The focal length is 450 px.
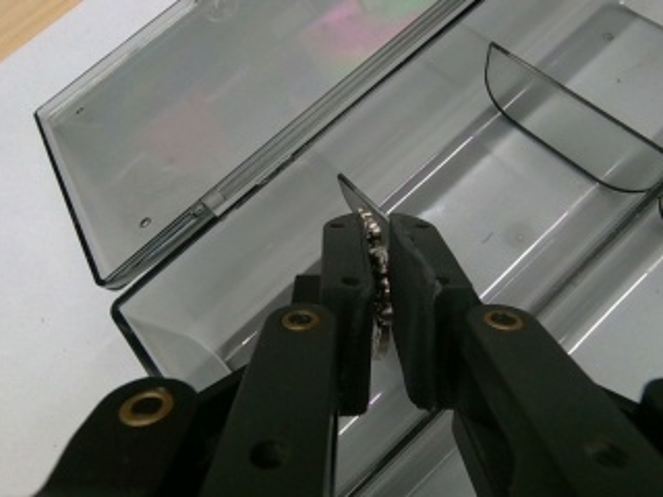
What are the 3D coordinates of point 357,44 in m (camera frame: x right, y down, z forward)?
(0.010, -0.078, 0.170)

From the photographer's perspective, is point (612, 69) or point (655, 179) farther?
point (612, 69)

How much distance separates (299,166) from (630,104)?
110 mm

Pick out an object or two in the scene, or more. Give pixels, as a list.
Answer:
- clear plastic organiser box [570,272]
- small metal chain [378,280]

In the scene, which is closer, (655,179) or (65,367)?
(655,179)

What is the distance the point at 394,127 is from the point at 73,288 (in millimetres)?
123

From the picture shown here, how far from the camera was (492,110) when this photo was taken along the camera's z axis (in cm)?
14.8

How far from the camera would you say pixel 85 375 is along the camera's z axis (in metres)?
0.142

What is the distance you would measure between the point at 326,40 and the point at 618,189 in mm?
116

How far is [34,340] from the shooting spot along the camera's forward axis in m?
0.150

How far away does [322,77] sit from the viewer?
0.167 metres

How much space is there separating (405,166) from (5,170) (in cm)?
15.8

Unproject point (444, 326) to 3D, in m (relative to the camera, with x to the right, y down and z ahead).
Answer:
(0.020, 0.014, 0.080)

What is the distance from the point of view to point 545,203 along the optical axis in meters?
0.133

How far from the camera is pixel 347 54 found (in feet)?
0.556

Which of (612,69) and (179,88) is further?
(179,88)

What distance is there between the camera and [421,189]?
0.143 metres

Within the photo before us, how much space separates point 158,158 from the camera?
0.550 ft
